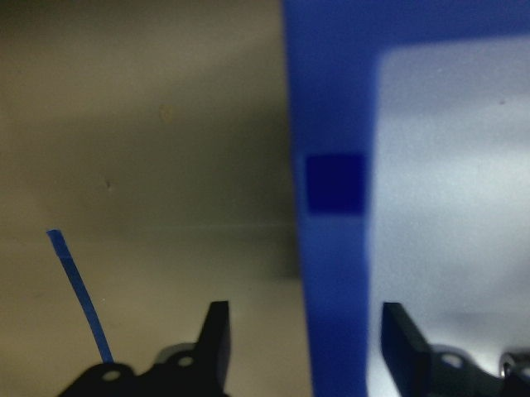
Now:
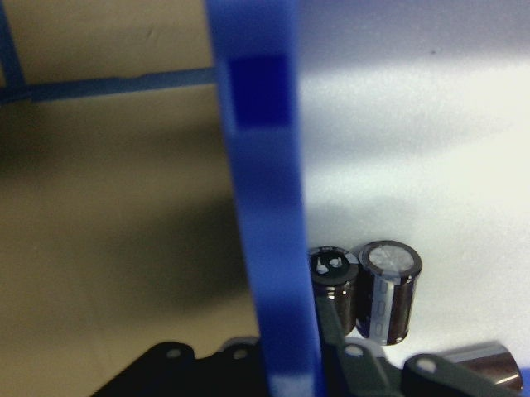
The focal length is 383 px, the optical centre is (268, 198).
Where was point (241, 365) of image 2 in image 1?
on the gripper
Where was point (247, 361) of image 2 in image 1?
on the gripper
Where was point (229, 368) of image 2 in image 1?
on the gripper
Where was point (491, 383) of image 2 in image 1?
on the gripper
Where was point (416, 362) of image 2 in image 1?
on the gripper
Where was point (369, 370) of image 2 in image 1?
on the gripper
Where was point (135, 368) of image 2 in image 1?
on the gripper
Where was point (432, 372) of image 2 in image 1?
on the gripper
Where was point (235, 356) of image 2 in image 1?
on the gripper
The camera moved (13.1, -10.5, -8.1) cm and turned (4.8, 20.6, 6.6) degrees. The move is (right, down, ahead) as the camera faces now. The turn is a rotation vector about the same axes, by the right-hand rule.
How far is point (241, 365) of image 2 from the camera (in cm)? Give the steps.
Match in image 1: it moves with the camera, so can't triangulate
Depth: about 10.8 cm
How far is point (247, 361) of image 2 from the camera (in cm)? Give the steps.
Match in image 1: it moves with the camera, so can't triangulate
Depth: about 11.0 cm
